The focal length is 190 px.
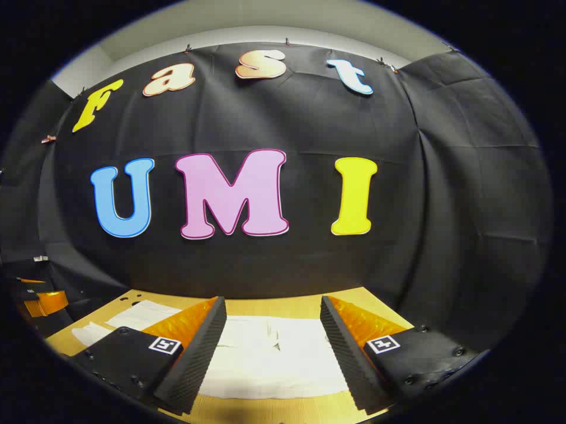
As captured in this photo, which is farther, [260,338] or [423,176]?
[423,176]

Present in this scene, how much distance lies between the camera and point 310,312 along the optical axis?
536mm

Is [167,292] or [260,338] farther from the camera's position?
[167,292]

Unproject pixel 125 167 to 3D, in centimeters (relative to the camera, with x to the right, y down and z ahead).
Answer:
(-54.9, -18.5, 47.6)

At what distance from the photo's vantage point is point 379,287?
0.702 metres

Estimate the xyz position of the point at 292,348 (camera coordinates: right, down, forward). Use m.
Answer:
(0.028, 0.367, 0.337)

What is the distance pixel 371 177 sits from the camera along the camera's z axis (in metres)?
0.617

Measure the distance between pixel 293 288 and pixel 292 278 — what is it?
5.4 cm

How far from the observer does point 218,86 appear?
0.493 metres

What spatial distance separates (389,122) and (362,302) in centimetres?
80.6

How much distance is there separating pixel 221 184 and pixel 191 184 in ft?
0.316

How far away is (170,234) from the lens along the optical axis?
1.776 ft

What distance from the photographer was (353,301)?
1.912ft

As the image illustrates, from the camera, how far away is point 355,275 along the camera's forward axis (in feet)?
2.220

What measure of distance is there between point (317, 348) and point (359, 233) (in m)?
0.457

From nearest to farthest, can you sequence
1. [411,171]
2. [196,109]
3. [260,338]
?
1. [260,338]
2. [196,109]
3. [411,171]

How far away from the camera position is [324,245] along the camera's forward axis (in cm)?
62.2
